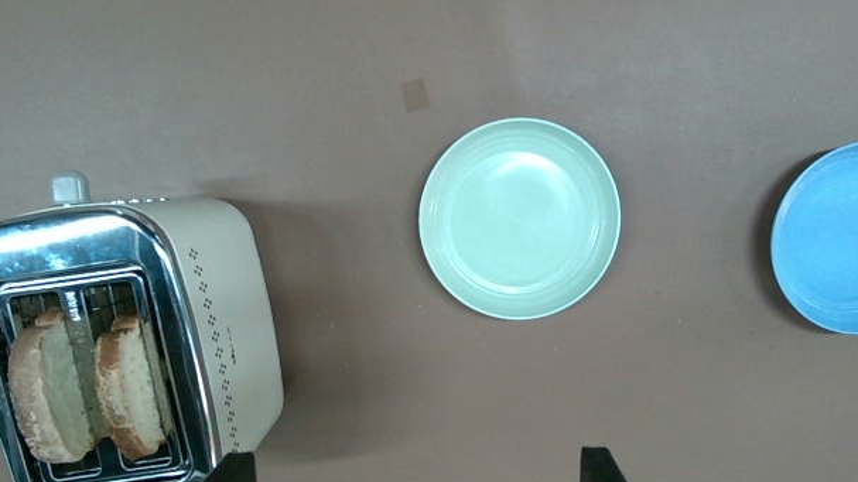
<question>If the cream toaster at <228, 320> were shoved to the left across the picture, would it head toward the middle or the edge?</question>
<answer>the edge</answer>
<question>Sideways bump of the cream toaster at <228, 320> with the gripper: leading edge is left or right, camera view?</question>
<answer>left</answer>
